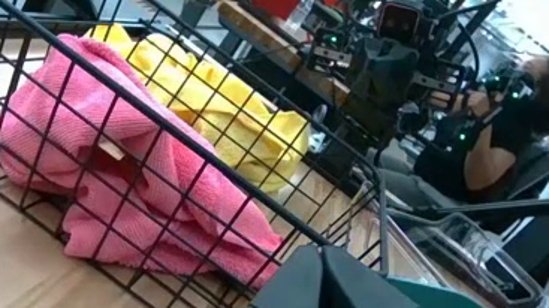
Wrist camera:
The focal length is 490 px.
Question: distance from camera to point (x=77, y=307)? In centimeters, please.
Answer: 28 centimeters.

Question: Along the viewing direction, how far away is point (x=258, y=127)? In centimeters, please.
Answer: 47 centimeters.

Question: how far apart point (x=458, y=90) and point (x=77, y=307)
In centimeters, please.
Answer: 47 centimeters.

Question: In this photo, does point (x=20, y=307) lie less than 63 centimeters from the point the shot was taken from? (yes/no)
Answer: Yes.

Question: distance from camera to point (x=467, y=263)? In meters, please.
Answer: 0.78 meters.

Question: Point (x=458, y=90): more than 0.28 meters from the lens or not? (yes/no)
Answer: Yes.

